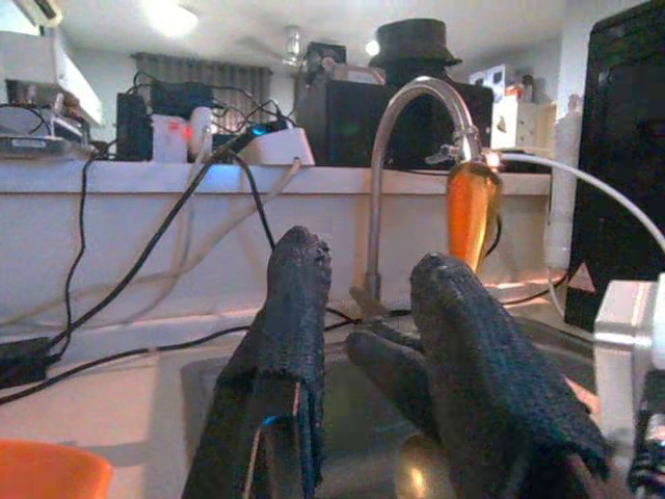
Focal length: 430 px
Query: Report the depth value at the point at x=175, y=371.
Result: The depth is 47.5 cm.
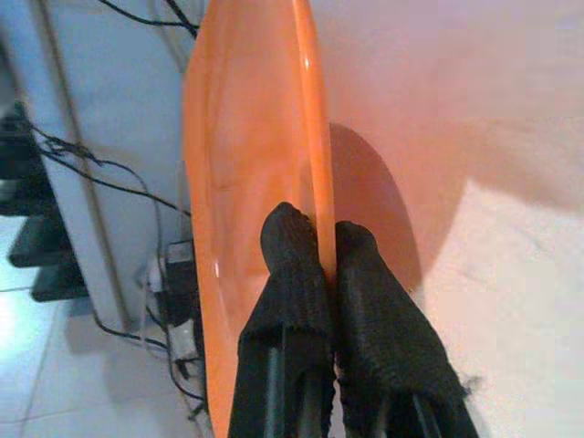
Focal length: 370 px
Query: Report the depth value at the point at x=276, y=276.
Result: The depth is 7.1 cm.
